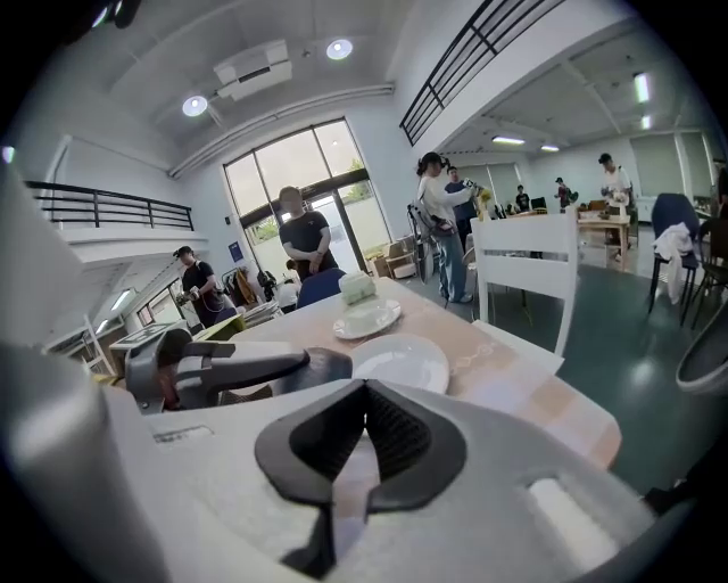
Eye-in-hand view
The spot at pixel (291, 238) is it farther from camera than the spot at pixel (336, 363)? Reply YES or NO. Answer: YES
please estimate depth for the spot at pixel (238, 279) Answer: Approx. 3.24m
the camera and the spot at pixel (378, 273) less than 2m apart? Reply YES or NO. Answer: NO
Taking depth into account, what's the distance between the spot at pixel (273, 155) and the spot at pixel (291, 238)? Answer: Approx. 3.83m
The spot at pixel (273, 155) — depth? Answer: Approx. 3.29m
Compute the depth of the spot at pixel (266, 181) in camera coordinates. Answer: Approx. 3.44m
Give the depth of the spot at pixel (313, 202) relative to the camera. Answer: Approx. 3.67m
